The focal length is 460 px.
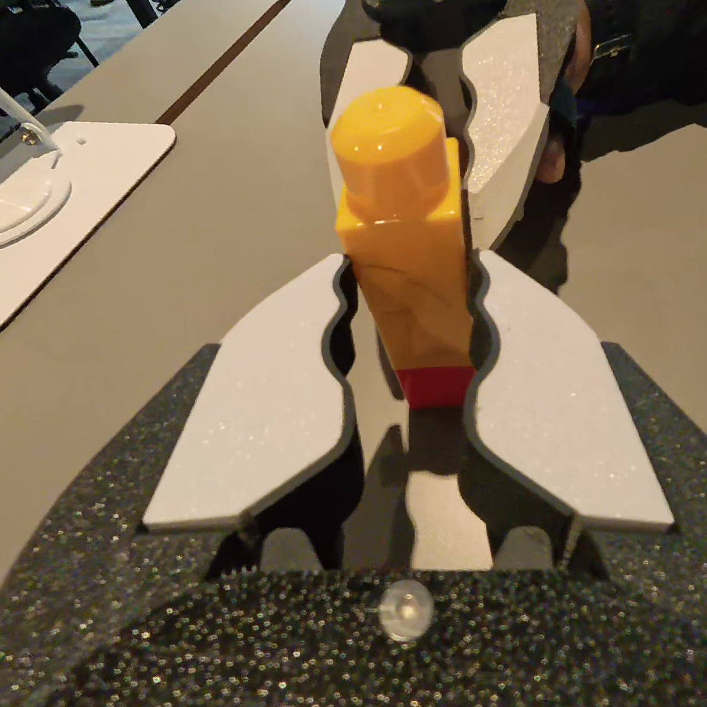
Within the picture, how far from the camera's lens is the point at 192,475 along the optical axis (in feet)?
0.244

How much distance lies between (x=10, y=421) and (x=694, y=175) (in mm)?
390

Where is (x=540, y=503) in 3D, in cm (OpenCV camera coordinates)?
(2.7, 2.1, 6.5)

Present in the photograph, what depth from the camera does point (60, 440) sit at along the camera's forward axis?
250mm

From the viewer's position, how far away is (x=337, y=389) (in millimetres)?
86

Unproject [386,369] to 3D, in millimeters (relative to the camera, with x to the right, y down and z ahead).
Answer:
(17, 6, 218)

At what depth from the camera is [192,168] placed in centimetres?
35.2

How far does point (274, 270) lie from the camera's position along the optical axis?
10.73 inches

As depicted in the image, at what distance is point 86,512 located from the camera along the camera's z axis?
7.1cm

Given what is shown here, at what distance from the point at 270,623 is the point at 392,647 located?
0.044 feet

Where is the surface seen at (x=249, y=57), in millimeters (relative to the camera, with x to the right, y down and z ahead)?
(-100, -295, 435)

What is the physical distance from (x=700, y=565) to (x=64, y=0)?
492.6 centimetres

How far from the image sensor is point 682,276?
0.196 m

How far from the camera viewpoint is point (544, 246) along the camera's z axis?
227 millimetres

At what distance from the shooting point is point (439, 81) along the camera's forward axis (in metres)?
0.177
